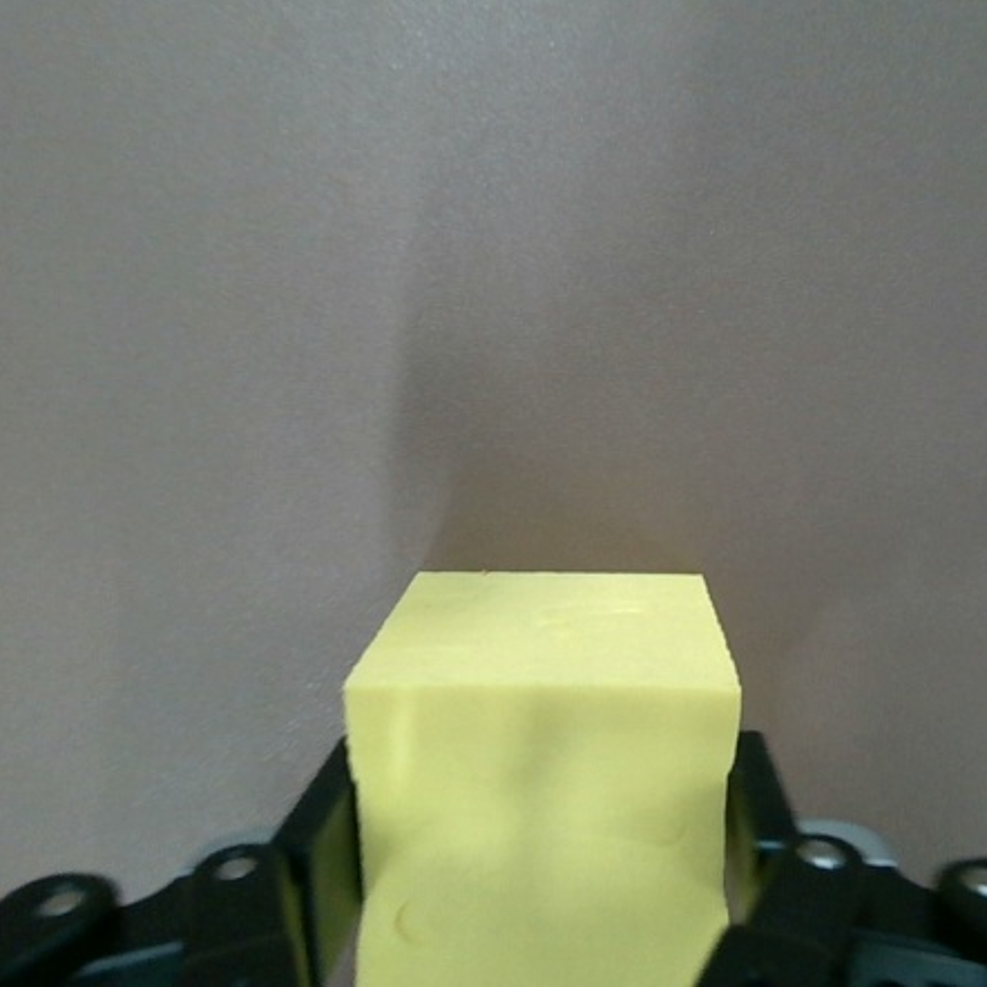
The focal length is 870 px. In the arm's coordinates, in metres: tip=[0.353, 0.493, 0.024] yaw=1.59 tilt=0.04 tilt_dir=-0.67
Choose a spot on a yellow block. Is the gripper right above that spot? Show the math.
Yellow block: at (541, 697)
Spot straight below the gripper: (551, 769)
Offset right in the picture ~ 0.002 m
Offset up in the picture ~ 0.028 m
Picture right, in the arm's axes = (cos(yaw), sin(yaw)) = (cos(1.59), sin(1.59)) = (-0.019, 1.000)
Picture up, in the arm's axes = (-sin(yaw), cos(yaw)) = (-1.000, -0.019)
Move = offset right * picture right + offset up * picture up = 0.002 * (-0.019, 1.000) + 0.028 * (-1.000, -0.019) = (-0.028, 0.001) m
Goal = tip + move = (0.353, 0.493) + (-0.028, 0.001) = (0.325, 0.494) m
Distance to move = sqrt((-0.028)**2 + 0.001**2) = 0.028 m
Lined up (within 0.02 m)? 0.028 >= 0.02, so no
